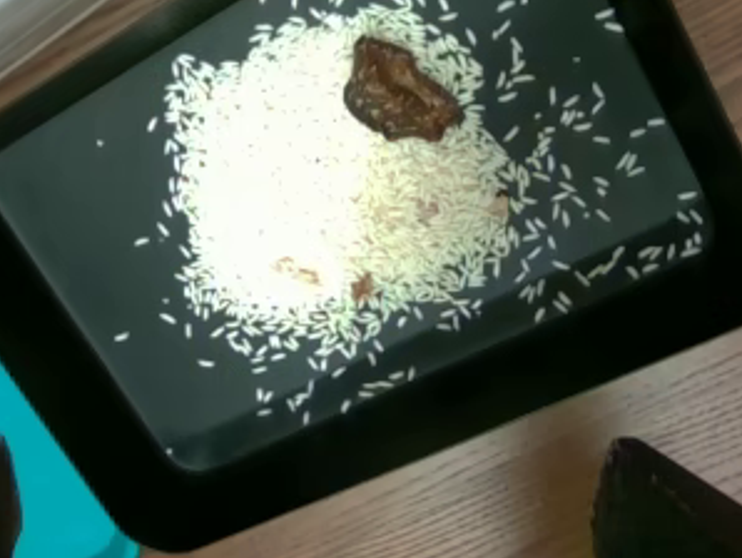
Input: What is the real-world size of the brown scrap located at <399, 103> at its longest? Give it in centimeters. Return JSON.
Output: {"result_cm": 4.1}
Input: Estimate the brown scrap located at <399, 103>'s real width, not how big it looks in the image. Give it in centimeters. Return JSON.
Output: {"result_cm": 2.7}
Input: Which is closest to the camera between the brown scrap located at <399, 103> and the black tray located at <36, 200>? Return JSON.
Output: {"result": "brown scrap"}
